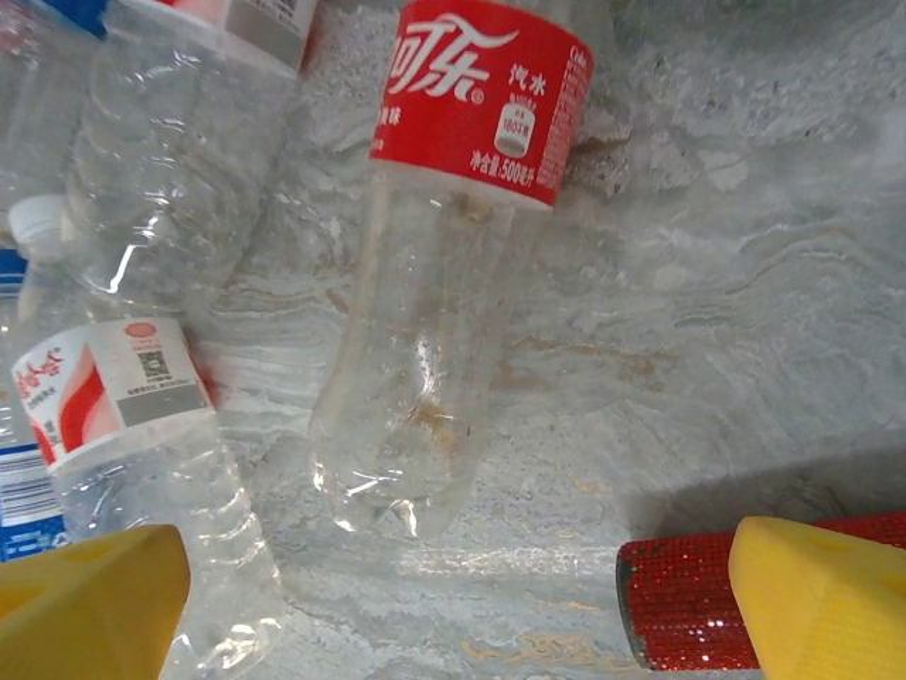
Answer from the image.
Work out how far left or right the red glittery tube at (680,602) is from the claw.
right: 6.5 cm
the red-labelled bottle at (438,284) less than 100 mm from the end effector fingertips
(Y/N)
N
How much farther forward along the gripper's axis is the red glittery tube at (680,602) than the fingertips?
approximately 4.3 cm
